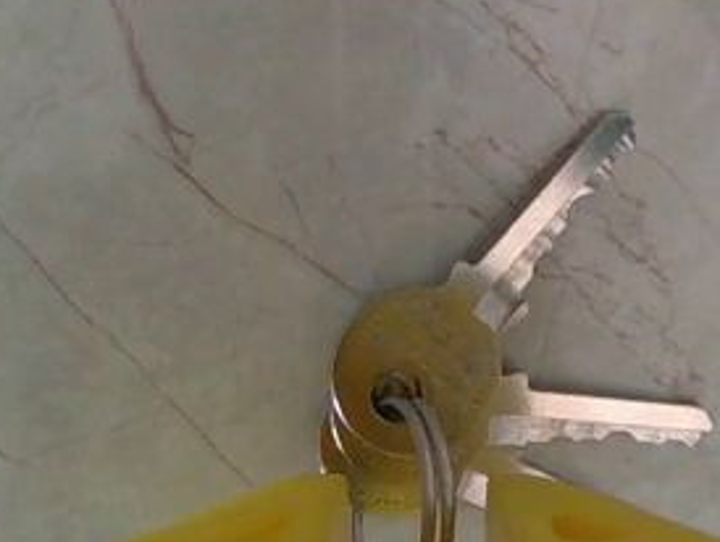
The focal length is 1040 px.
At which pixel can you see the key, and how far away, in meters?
[547, 206], 0.101 meters

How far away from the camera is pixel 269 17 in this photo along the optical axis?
9.4 centimetres

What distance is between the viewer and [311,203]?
0.328ft

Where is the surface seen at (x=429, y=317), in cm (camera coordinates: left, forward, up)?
(-0.7, 10.1, -0.4)

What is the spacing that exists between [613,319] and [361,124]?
0.03 m

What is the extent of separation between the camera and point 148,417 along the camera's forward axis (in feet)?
0.34

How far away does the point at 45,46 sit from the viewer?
0.306ft

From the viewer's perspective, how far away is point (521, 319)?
10.5 cm

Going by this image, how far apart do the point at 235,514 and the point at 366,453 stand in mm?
21

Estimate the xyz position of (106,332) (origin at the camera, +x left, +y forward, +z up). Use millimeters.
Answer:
(24, 102, -6)

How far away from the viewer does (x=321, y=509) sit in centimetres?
8.4

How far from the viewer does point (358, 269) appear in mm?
102

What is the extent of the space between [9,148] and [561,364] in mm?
58

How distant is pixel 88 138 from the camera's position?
0.10 meters

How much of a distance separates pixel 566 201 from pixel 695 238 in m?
0.01
